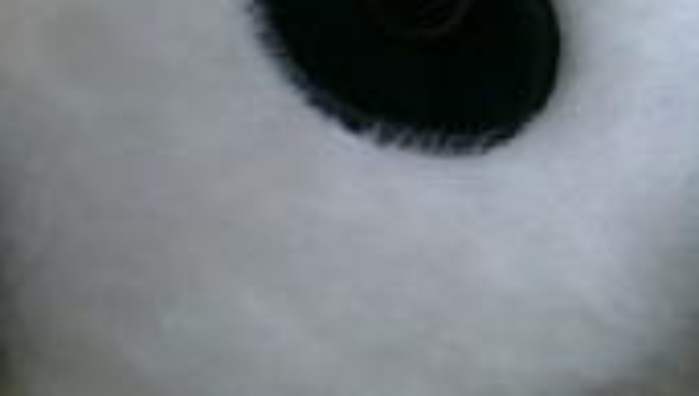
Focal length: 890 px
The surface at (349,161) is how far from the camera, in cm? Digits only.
6.9
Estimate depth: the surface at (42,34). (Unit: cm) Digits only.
6.9
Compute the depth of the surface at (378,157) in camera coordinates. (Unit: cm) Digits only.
7.0
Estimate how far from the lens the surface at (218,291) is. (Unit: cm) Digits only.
7.0
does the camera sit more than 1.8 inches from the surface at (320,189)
Yes
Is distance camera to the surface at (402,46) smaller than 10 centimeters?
Yes
